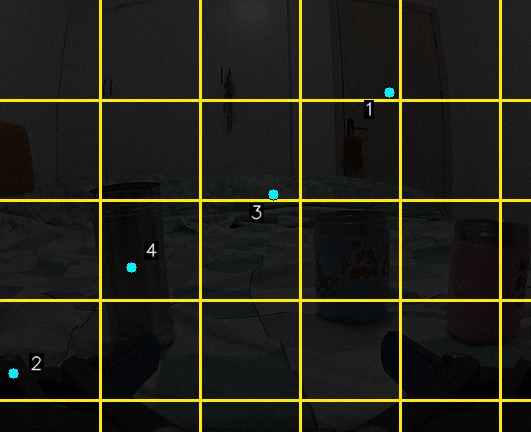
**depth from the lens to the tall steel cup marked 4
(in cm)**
28

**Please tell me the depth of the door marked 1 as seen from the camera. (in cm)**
235

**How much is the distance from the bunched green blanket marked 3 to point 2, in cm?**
112

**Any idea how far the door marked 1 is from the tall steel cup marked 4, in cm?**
251

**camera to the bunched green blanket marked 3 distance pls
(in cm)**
118

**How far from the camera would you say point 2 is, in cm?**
7

